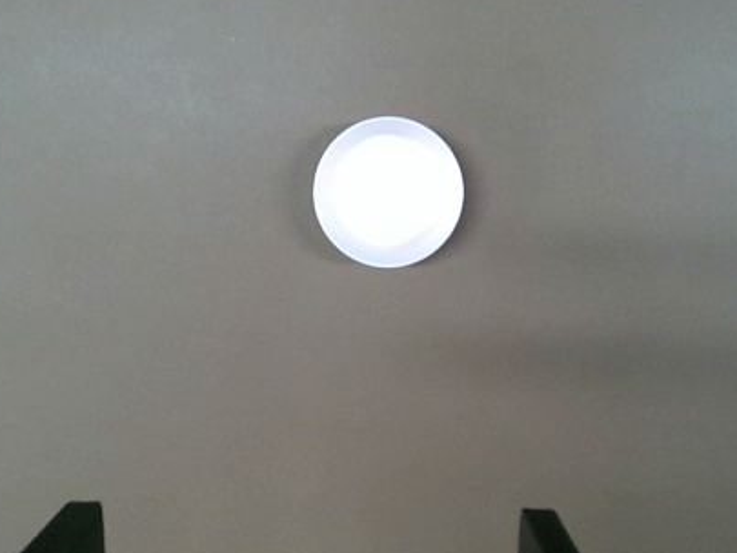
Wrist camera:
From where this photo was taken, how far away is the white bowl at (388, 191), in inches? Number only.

23.9

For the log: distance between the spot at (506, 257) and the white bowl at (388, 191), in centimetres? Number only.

11.7

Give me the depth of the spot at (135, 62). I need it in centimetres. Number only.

59.7

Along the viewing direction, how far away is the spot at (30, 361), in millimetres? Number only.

648

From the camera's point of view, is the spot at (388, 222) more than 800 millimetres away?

no

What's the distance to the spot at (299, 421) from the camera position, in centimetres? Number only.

64.8

